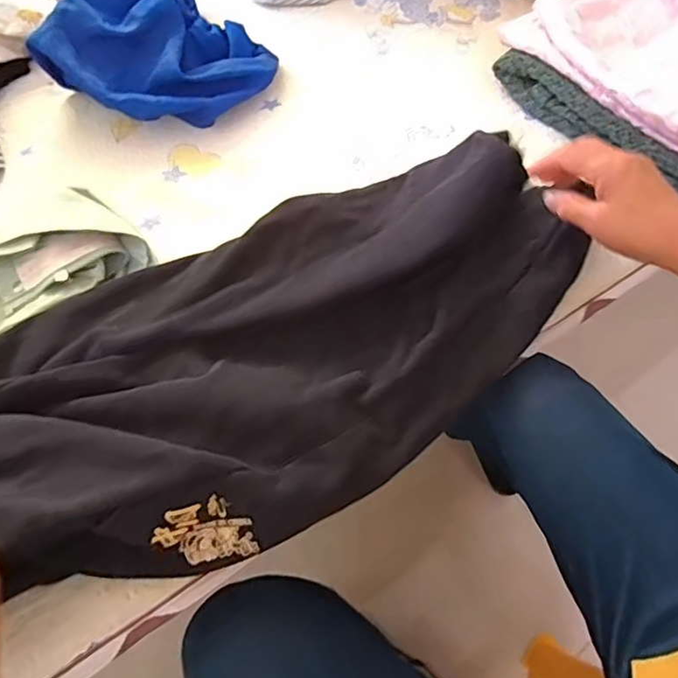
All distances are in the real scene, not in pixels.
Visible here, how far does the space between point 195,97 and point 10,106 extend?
25.6 centimetres

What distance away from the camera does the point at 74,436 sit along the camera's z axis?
0.445 meters

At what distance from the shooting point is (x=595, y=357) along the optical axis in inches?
39.54

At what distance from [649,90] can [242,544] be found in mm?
551

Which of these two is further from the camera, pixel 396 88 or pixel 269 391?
pixel 396 88

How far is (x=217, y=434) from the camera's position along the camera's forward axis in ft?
1.503

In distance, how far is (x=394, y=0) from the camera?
756 mm

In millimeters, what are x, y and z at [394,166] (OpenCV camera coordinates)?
(64, -197, 606)

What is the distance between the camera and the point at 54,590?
476 mm

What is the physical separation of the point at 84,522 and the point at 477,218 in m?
0.394

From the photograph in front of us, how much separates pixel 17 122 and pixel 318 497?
585 millimetres

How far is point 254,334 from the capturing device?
0.509 m

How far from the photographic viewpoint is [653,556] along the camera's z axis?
443 mm

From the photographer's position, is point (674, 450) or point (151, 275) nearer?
point (151, 275)

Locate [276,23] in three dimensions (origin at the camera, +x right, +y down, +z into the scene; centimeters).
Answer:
(-9.0, -44.8, 74.1)

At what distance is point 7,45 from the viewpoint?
2.296ft

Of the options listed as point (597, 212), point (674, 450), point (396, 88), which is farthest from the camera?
point (674, 450)

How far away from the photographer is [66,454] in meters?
0.435

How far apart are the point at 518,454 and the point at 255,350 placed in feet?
0.856

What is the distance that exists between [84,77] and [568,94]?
54.4 cm

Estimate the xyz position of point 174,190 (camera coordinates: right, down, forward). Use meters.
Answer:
(-0.181, -0.169, 0.625)

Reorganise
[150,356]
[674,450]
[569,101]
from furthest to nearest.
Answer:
[674,450] > [569,101] > [150,356]
